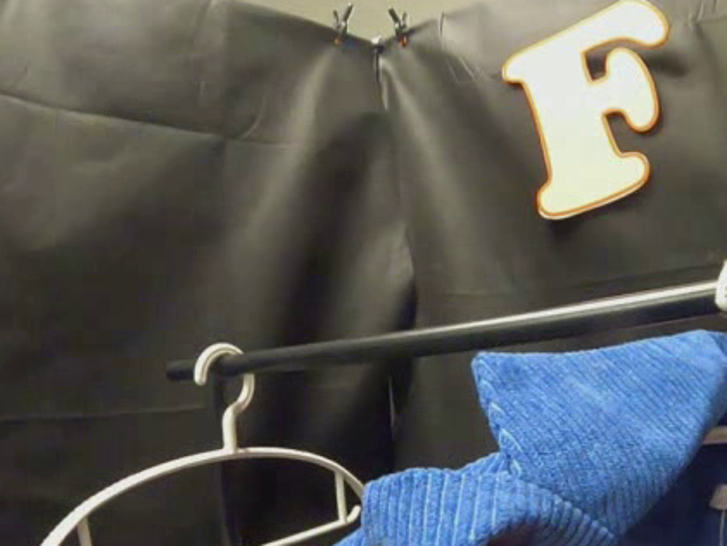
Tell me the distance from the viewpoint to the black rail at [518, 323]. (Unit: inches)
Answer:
10
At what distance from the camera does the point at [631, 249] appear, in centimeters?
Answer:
60
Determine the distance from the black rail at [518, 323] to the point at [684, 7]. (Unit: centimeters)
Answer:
66
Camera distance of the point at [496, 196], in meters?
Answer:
0.76
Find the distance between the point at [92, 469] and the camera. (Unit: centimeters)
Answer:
45
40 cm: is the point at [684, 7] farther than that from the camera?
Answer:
Yes.
